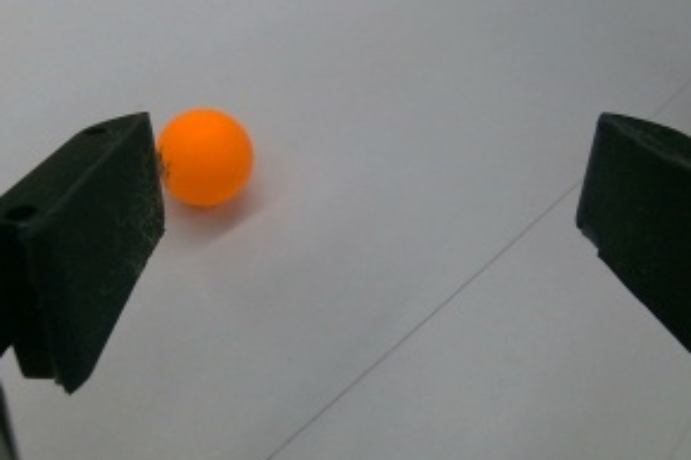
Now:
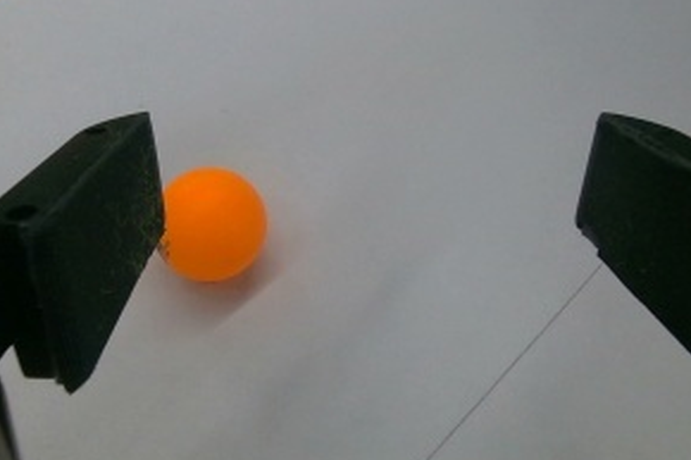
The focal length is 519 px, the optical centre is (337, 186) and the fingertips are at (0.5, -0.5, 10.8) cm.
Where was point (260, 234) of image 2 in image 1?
[248, 167]
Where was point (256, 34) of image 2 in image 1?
[249, 23]
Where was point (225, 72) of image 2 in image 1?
[219, 51]
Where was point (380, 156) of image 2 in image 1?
[356, 122]
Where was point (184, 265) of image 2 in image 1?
[180, 190]
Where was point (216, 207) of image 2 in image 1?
[209, 143]
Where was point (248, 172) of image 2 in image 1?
[239, 116]
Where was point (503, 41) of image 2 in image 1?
[470, 43]
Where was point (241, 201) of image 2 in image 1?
[232, 138]
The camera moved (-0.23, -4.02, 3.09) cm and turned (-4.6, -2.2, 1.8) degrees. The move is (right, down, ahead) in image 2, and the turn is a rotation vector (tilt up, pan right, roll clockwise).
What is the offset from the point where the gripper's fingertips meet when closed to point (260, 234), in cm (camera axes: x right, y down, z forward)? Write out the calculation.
In image 1: (248, 167)
Lens distortion: small
Corrected for the turn = (248, 167) rotated by (4.6, 2.2, -1.8) degrees = (267, 128)
Parallax in y = 128 - 234 = -106 px
Pixels from centre = 128 - 186 = -58 px
Depth = (focal length * move down - pixels from centre * move ahead) / parallax = (519 * (-4.02) - (-58) * 3.09) / (-106) = (-2086.38 - (-179.22)) / (-106) = -1907.16 / (-106) = 18.0 cm
Right of the camera = (x - centre x) * depth / focal length = (260 - 337) * 18.0 / 519 = -2.7 cm
Down from the camera = (y - centre y) * depth / focal length = (234 - 186) * 18.0 / 519 = 1.7 cm
Offset = (right, down, depth) - fingertips = (-2.7, 1.7, 18.0) - (0.5, -0.5, 10.8) = (-3.2, 2.2, 7.2) cm
Between the fingers? no
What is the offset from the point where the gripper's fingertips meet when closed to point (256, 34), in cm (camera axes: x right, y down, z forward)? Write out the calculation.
In image 1: (249, 23)
Lens distortion: small
Corrected for the turn = (249, 23) rotated by (4.6, 2.2, -1.8) degrees = (261, -20)
Parallax in y = -20 - 34 = -54 px
Pixels from centre = -20 - 186 = -206 px
Depth = (focal length * move down - pixels from centre * move ahead) / parallax = (519 * (-4.02) - (-206) * 3.09) / (-54) = (-2086.38 - (-636.54)) / (-54) = -1449.84 / (-54) = 26.8 cm
Right of the camera = (x - centre x) * depth / focal length = (256 - 337) * 26.8 / 519 = -4.2 cm
Down from the camera = (y - centre y) * depth / focal length = (34 - 186) * 26.8 / 519 = -7.8 cm
Offset = (right, down, depth) - fingertips = (-4.2, -7.8, 26.8) - (0.5, -0.5, 10.8) = (-4.7, -7.3, 16.0) cm
Between the fingers? no
